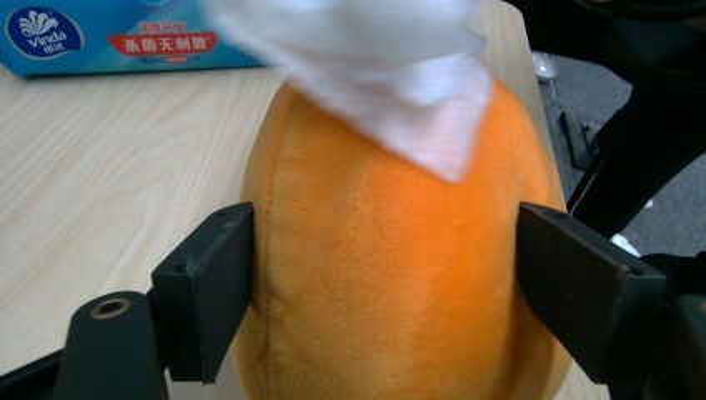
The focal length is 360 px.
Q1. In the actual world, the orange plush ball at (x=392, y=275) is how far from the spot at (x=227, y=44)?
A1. About 0.219 m apart.

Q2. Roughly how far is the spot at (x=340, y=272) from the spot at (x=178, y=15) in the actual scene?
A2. Around 0.213 m, point to point.

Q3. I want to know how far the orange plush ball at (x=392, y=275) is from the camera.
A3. It's 0.076 m away.

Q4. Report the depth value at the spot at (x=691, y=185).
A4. It's roughly 1.232 m from the lens.

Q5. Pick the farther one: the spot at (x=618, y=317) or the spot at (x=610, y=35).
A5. Farther: the spot at (x=610, y=35)

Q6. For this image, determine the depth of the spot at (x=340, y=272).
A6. Approximately 0.078 m.

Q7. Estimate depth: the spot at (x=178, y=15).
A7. Its depth is about 0.215 m.

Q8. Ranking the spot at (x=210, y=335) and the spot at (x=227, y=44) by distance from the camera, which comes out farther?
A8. The spot at (x=227, y=44).

